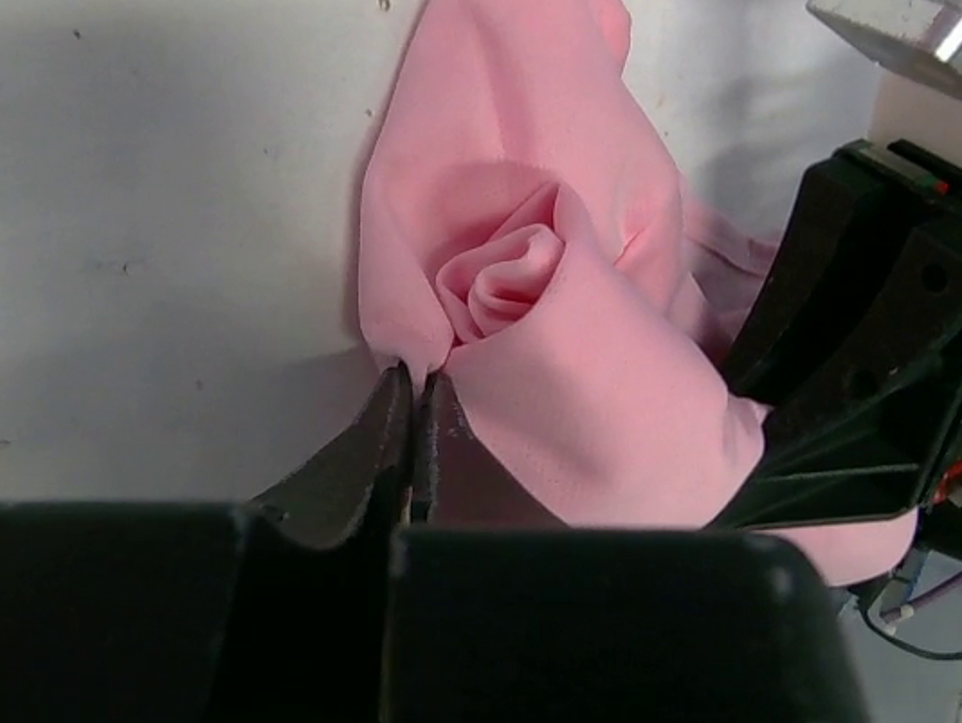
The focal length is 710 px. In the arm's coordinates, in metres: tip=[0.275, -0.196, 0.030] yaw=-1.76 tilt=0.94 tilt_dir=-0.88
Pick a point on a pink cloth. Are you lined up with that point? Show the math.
Pink cloth: at (539, 258)
Spot straight below the gripper: (365, 364)
Error right in the image: about 0.019 m
Error up in the image: about 0.027 m
Image right, in the arm's axes = (cos(yaw), sin(yaw)) = (cos(-1.76), sin(-1.76)) = (-0.188, -0.982)
Image up, in the arm's axes = (-sin(yaw), cos(yaw)) = (0.982, -0.188)
Move = error right * image right + error up * image up = 0.019 * (-0.188, -0.982) + 0.027 * (0.982, -0.188) = (0.023, -0.024) m
Target = tip + move = (0.275, -0.196) + (0.023, -0.024) = (0.298, -0.220) m
Length of the move = sqrt(0.023^2 + (-0.024)^2) = 0.033 m
Lined up (within 0.02 m)? 0.033 >= 0.02, so no
